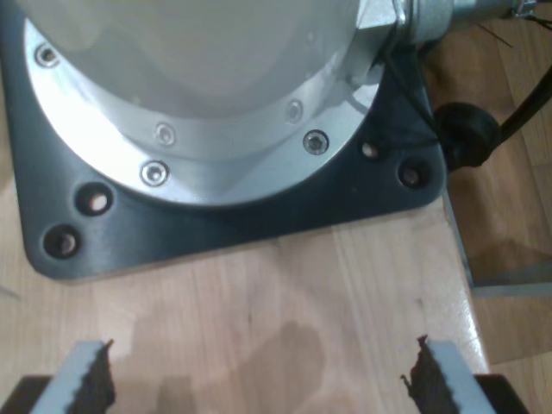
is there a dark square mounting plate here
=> yes
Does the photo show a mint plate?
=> no
